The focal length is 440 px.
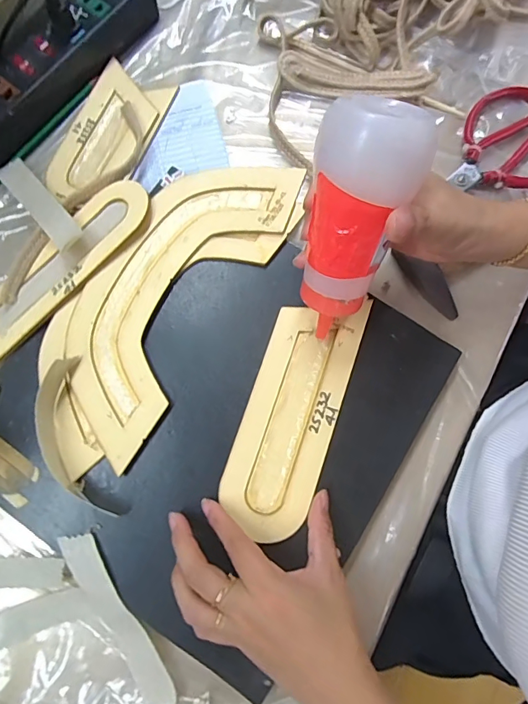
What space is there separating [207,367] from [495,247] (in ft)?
0.75

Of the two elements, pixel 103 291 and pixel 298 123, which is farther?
pixel 298 123

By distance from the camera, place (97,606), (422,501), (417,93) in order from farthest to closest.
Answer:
(417,93) > (422,501) > (97,606)

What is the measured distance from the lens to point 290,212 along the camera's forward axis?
1.214 ft

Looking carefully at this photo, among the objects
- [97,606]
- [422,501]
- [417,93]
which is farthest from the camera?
[417,93]

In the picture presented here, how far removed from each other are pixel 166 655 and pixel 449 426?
0.924ft

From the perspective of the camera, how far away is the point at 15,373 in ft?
1.16

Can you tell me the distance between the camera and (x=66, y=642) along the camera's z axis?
1.083ft

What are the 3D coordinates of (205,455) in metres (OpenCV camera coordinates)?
(-0.046, 0.081, 0.341)

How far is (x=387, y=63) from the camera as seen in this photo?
43.4 centimetres

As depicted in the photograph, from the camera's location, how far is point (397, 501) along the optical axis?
1.183ft

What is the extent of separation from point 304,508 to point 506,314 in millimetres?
248

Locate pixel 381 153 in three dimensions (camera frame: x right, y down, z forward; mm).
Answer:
(62, -105, 232)

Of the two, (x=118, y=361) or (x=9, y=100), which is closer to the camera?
(x=118, y=361)

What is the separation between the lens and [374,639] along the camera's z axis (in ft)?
1.11

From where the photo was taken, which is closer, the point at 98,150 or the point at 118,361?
the point at 118,361

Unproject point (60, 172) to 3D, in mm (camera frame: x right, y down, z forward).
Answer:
(-188, -165, 402)

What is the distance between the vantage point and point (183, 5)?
0.45 meters

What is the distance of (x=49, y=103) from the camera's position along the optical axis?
40.9 cm

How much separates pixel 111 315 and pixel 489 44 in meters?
0.45

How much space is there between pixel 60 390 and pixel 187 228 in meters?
0.17

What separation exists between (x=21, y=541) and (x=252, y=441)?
0.638ft

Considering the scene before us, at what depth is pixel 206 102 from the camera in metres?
0.42
